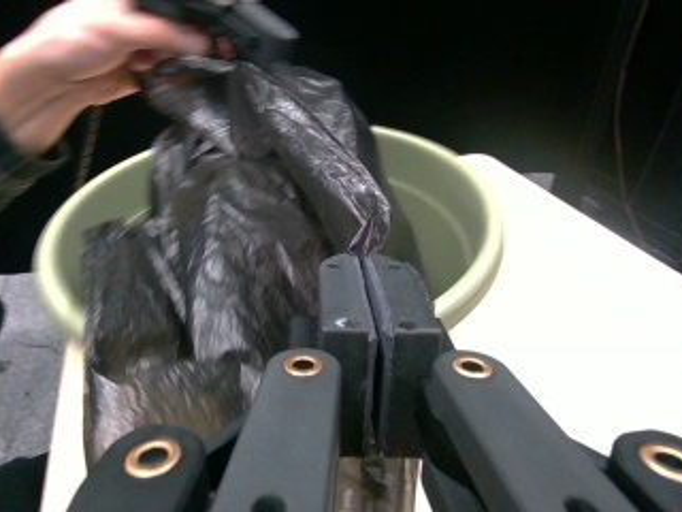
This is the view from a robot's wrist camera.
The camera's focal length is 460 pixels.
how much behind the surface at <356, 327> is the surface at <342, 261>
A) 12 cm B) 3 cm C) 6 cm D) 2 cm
B) 3 cm
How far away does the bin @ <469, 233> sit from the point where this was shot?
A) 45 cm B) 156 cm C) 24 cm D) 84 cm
C) 24 cm
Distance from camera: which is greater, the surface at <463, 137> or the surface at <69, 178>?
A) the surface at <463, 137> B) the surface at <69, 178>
A) the surface at <463, 137>
